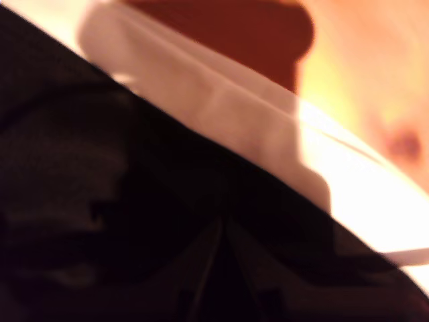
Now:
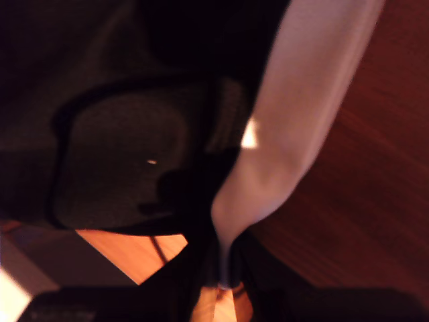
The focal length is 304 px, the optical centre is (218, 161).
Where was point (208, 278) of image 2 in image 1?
on the gripper
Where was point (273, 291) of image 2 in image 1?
on the gripper
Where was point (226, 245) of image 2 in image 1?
on the gripper
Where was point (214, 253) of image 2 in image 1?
on the gripper
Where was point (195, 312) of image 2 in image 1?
on the gripper
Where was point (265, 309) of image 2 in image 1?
on the gripper
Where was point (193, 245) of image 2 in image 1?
on the gripper
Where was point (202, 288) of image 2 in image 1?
on the gripper
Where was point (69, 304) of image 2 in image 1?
on the gripper
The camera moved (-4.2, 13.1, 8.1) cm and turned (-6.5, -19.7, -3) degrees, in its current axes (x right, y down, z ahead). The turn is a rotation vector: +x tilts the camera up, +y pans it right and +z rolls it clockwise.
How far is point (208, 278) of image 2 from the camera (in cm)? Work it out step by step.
In image 1: it moves with the camera, so can't triangulate
Depth by eye ~ 9.7 cm
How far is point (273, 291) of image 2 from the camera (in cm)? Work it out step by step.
In image 1: it moves with the camera, so can't triangulate
Depth by eye ~ 6.5 cm
